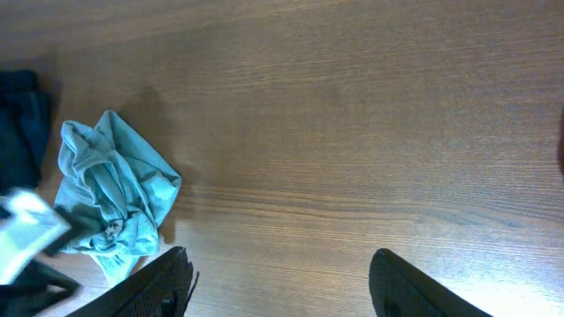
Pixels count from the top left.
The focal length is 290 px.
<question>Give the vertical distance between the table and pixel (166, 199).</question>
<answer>20 mm</answer>
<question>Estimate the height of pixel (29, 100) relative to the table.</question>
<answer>27 mm</answer>
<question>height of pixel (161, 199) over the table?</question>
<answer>21 mm</answer>
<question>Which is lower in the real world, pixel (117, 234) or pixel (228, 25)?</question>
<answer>Pixel (228, 25)</answer>
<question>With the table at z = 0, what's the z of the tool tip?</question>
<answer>276 mm</answer>
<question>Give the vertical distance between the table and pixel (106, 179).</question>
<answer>61 mm</answer>
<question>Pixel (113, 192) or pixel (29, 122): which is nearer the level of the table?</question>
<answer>Pixel (29, 122)</answer>
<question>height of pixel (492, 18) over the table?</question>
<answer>0 mm</answer>
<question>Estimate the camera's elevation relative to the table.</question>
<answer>368 mm</answer>
